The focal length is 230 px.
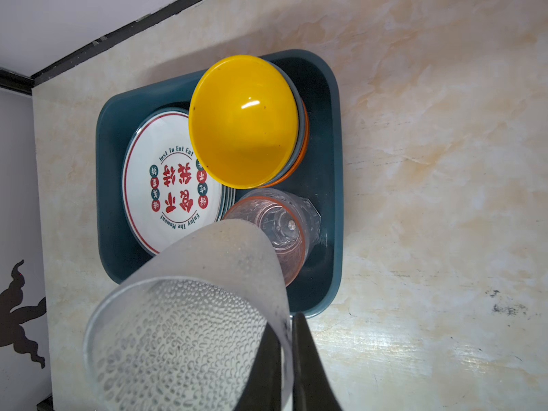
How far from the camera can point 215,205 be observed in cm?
30.0

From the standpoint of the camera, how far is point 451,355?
0.771 ft

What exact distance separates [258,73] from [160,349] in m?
0.20

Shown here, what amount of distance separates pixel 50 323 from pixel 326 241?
0.68 m

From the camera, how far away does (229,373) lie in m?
0.11

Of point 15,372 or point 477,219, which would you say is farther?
point 15,372

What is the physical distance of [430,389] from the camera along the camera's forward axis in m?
0.25

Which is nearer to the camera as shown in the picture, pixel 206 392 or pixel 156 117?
pixel 206 392

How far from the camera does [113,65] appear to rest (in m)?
0.44

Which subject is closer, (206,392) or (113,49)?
(206,392)

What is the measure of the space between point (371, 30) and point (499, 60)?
0.417ft

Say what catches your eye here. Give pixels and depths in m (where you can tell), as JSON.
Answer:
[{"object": "dark teal plastic bin", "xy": [337, 178], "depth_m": 0.204}, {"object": "frosted clear cup", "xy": [187, 320]}]

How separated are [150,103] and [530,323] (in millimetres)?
491

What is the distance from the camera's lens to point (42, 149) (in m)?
0.55

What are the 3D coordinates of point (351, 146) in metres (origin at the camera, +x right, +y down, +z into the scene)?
(0.092, -0.066, 0.265)

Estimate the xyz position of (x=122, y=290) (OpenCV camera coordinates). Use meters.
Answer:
(-0.052, 0.028, 0.085)

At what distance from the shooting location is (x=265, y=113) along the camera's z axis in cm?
24.9

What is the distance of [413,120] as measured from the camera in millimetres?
236
